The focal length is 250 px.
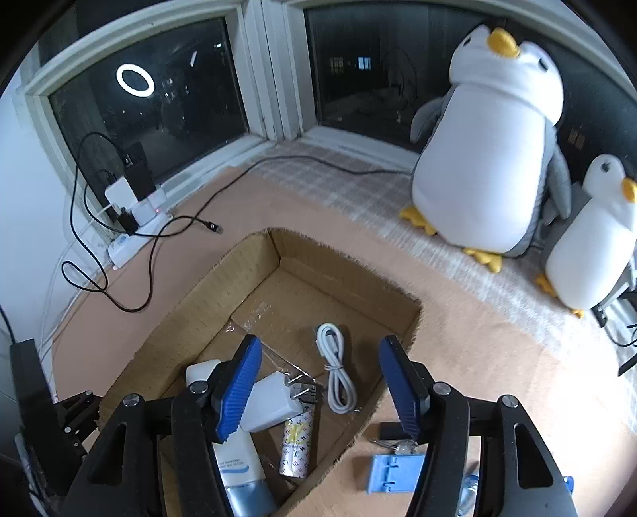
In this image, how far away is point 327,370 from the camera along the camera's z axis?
0.200m

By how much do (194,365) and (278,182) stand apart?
1.018 ft

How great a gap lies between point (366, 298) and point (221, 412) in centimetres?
16.8

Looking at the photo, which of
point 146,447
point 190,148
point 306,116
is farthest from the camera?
point 306,116

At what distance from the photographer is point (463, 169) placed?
0.206 m

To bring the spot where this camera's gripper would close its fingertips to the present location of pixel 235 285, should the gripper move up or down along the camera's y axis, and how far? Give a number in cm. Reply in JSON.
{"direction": "up", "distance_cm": 2.8}

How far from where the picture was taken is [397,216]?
1.037 feet

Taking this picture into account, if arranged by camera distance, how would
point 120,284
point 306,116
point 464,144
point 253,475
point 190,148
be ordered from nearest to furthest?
point 253,475 → point 464,144 → point 120,284 → point 190,148 → point 306,116

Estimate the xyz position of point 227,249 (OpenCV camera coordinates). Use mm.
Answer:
(-120, -35, 305)

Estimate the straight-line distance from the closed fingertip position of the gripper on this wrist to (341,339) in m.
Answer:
0.077

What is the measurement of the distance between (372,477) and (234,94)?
638mm

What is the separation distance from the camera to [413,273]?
26.0cm

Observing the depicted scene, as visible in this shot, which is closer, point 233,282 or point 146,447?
point 146,447

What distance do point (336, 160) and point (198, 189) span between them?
0.264m

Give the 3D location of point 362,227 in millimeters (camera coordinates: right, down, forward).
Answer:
(55, -63, 308)

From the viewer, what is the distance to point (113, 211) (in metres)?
0.302

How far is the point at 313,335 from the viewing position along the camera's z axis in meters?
0.221

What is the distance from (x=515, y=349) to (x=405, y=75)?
16.29 inches

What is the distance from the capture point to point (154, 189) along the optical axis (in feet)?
1.076

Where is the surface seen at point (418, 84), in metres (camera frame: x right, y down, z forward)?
(0.156, -0.304, 0.276)

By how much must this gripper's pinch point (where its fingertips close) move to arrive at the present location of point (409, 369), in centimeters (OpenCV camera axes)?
(3.2, -0.3, -4.8)

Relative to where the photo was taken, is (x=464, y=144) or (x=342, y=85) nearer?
(x=464, y=144)

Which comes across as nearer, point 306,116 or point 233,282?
point 233,282

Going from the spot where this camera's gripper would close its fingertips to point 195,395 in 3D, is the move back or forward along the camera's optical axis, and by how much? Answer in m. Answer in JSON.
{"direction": "back", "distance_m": 0.062}

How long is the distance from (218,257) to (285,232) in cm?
12.5

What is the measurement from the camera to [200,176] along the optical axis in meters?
0.417

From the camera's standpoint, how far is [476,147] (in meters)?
0.183
